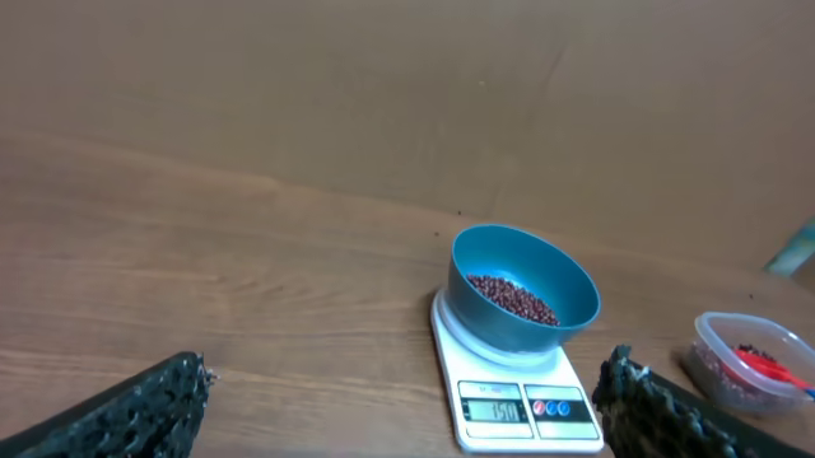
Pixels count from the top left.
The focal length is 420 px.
[request] How much left-right adjustment before the fingers are lined up with the bowl @ (559,275) (cm)?
[reply] 18.3 centimeters right
[request] How far is the bowl @ (559,275) from where the picture was taken (cm)?
[reply] 50.3 centimeters
